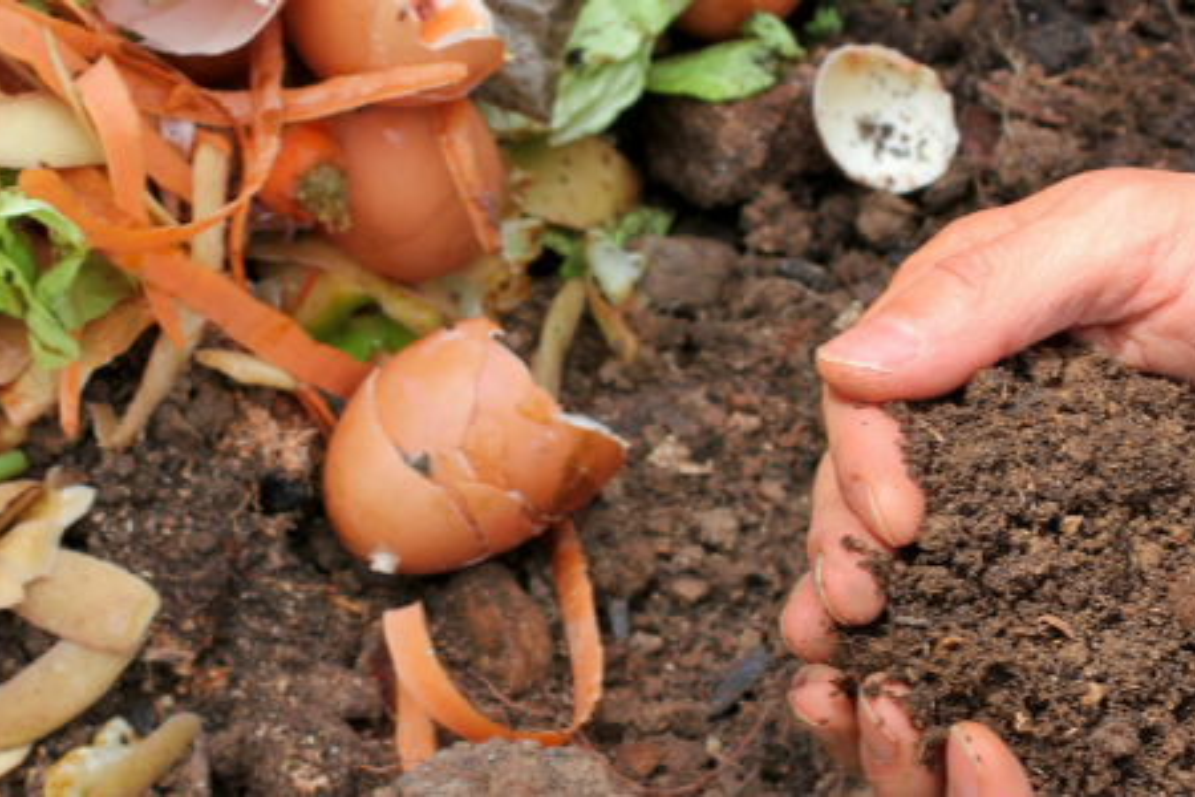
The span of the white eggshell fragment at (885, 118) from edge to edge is 28 mm.
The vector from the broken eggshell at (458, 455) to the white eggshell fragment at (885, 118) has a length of 127 mm.
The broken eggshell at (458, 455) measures 49 mm across.
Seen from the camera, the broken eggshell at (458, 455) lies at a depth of 275 mm.
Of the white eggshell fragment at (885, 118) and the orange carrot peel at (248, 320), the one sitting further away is the white eggshell fragment.
